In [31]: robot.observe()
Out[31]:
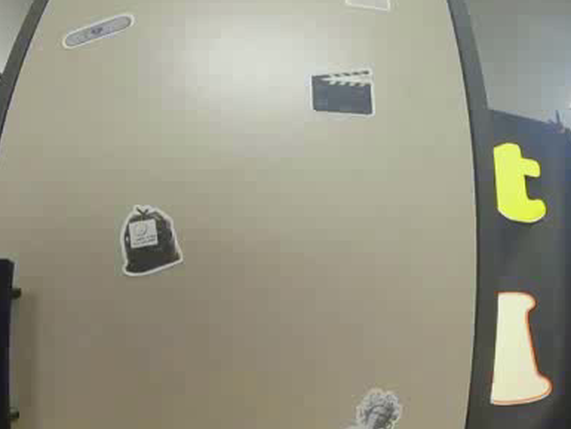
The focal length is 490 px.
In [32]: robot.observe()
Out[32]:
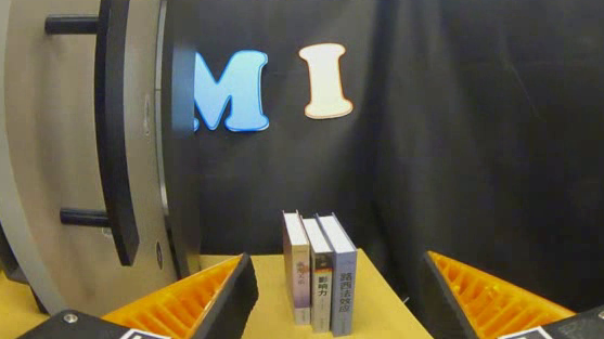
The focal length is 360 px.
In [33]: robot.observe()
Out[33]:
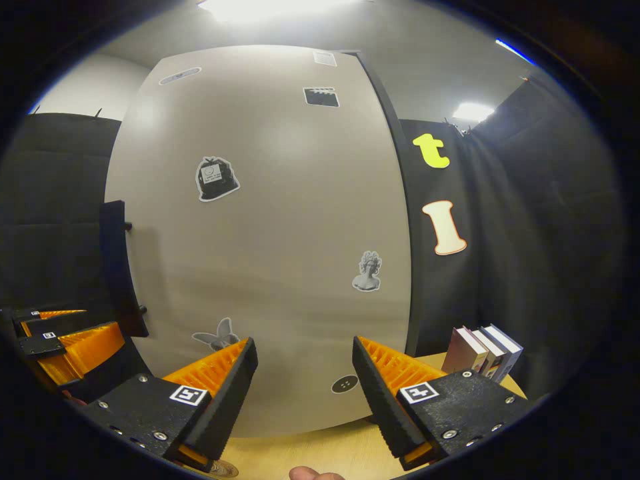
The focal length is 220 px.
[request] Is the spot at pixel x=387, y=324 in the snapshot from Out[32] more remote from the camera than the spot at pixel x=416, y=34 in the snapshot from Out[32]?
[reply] No
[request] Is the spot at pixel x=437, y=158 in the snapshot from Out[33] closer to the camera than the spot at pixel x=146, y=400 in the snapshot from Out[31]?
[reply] No
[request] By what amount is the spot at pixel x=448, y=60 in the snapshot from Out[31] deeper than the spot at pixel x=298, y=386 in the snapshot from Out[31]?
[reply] Approx. 0.065 m
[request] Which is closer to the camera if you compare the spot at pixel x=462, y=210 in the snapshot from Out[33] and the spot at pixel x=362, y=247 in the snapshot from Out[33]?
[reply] The spot at pixel x=362, y=247 in the snapshot from Out[33]
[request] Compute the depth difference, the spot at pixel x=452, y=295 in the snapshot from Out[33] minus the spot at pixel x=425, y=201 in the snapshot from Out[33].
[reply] Approx. -0.154 m
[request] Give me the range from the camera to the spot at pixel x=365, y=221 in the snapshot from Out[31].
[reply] Approx. 0.303 m
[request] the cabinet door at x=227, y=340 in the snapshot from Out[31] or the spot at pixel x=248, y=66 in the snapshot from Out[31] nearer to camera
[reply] The cabinet door at x=227, y=340 in the snapshot from Out[31]
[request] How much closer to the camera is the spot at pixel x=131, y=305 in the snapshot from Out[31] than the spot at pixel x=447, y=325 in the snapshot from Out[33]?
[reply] 0.462 m
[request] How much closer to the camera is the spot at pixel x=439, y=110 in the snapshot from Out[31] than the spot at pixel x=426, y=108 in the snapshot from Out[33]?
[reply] 0.859 m
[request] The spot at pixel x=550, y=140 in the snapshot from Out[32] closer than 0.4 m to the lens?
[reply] No
